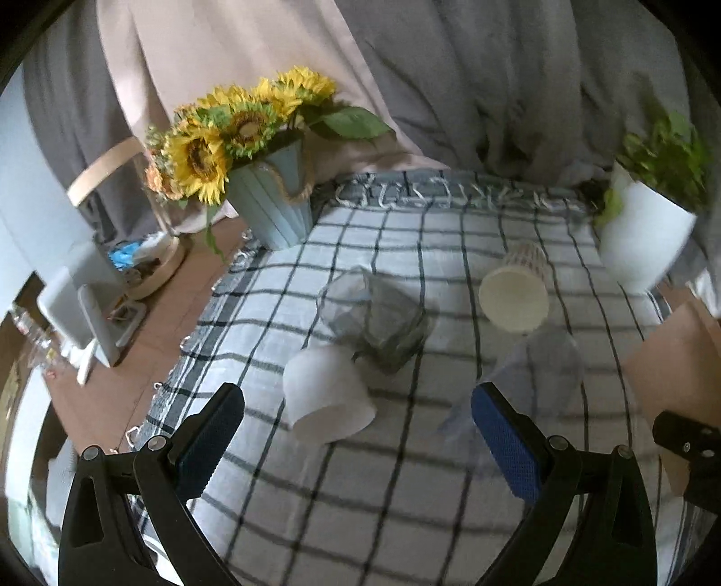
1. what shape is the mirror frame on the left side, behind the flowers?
round, like a ring
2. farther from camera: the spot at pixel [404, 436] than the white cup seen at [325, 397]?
yes
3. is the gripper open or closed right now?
the gripper is open.
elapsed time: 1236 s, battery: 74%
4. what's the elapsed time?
the elapsed time is 1236 s.
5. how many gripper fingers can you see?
two fingers
